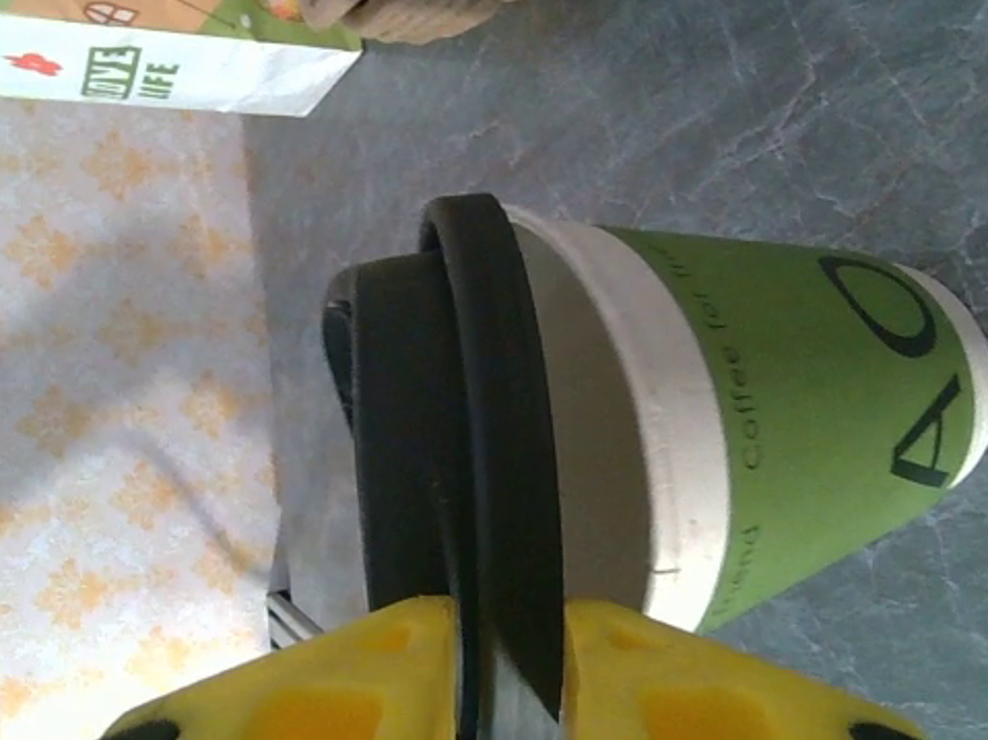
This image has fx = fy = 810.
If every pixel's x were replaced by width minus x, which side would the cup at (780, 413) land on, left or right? Left.
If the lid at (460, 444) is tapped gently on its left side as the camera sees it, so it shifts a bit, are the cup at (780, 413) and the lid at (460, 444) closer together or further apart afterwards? Closer together.
